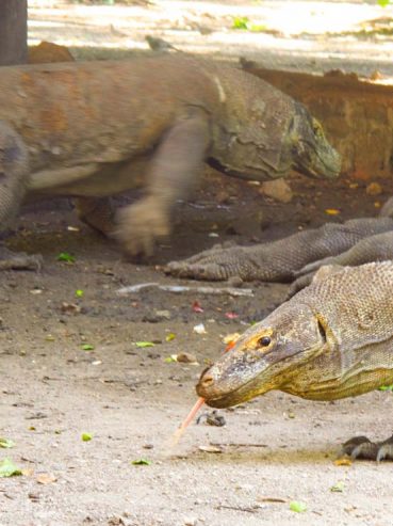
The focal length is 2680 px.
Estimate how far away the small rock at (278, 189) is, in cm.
1789.1
